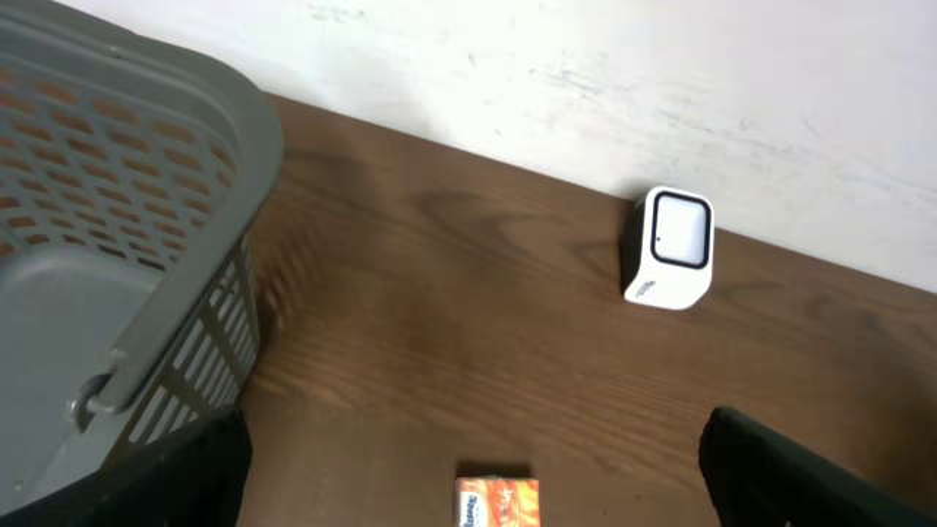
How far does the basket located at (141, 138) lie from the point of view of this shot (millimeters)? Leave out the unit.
292
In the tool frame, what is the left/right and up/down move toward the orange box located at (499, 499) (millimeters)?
right by 24 and down by 286
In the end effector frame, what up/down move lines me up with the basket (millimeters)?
up by 14
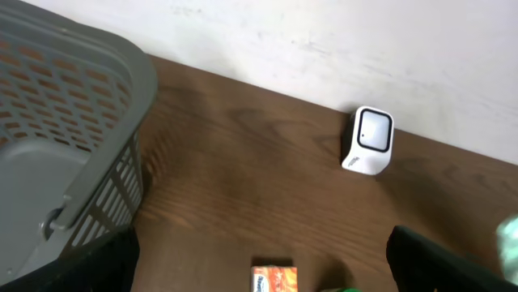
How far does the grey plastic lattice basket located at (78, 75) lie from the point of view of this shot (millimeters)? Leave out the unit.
288
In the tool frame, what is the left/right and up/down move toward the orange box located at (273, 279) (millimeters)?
right by 20 and down by 290
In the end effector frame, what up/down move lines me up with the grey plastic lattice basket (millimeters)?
up by 15
